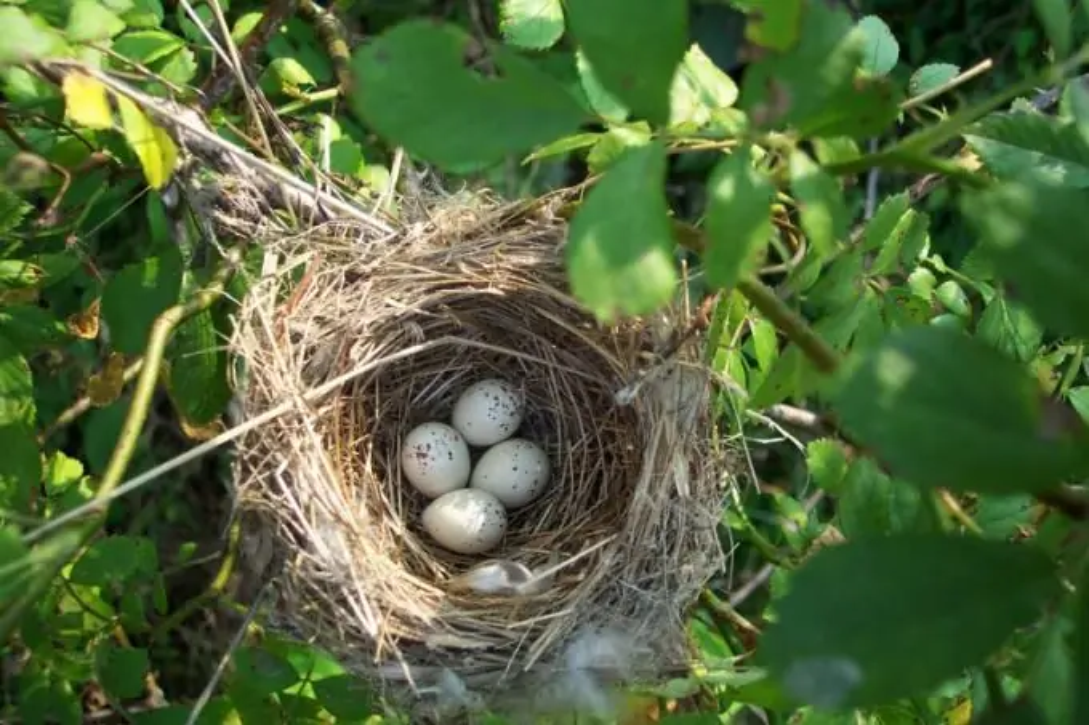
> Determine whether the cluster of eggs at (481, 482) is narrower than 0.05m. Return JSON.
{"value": true}
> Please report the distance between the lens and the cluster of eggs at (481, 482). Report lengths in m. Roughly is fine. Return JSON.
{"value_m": 0.43}
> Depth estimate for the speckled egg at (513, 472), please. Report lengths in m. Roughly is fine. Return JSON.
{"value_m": 0.43}
